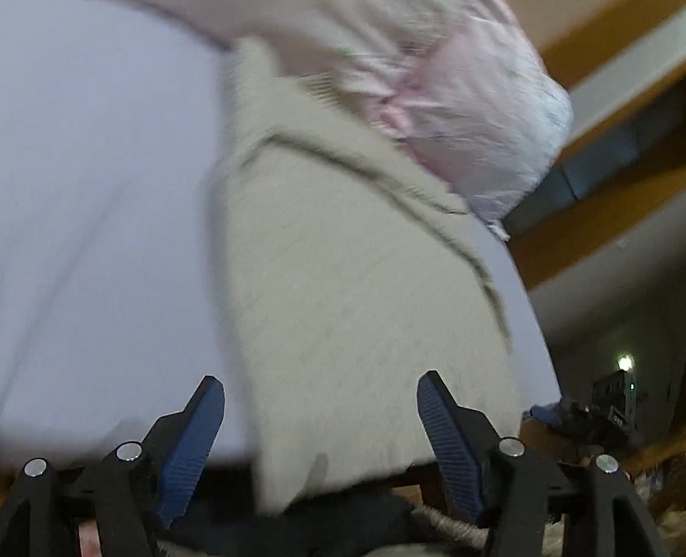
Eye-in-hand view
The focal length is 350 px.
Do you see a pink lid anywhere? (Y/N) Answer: N
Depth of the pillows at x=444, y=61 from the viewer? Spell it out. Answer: fifty centimetres
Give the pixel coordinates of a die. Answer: no die in this image
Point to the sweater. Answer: x=358, y=283
